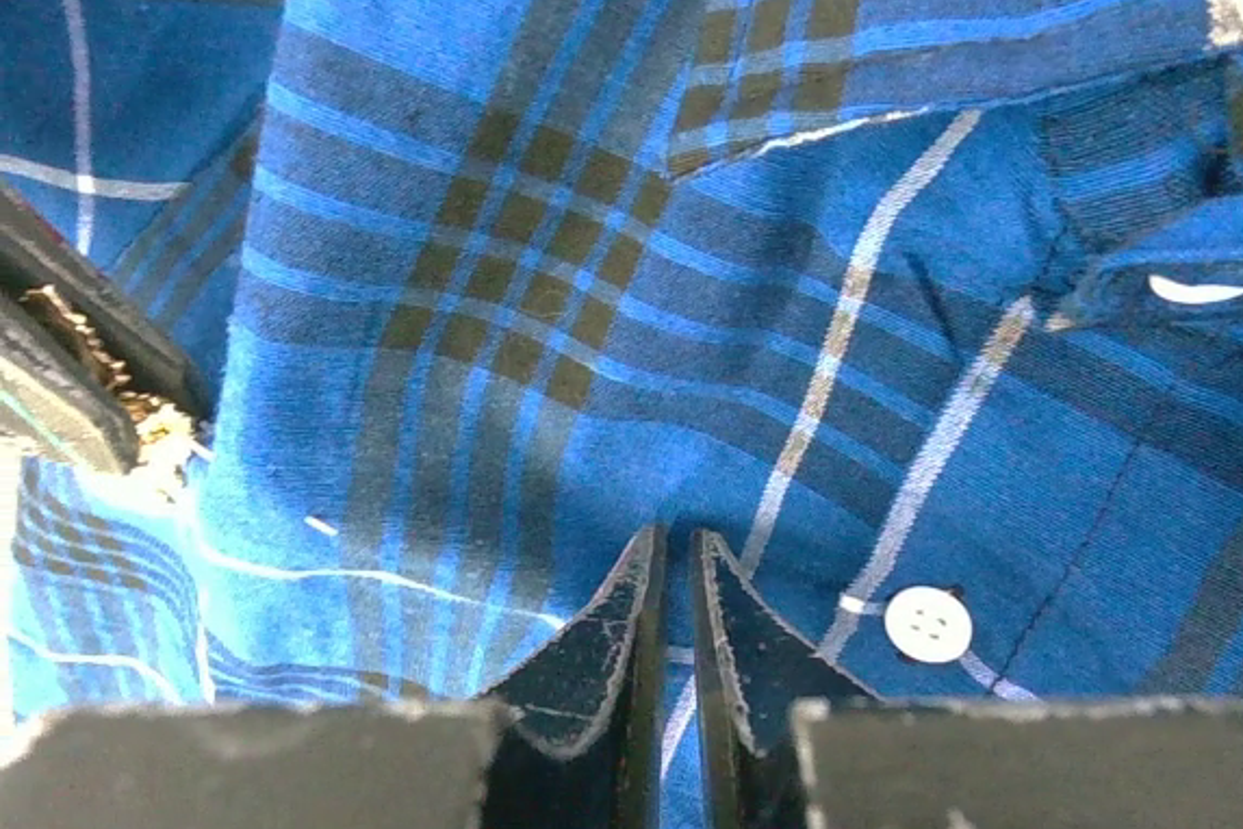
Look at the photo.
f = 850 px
Tell me whether the clothing needs to go down or up in the image to reach the white button.
down
Imagine someone sliding the white button over to the clothing. Right or left, in the image?
left
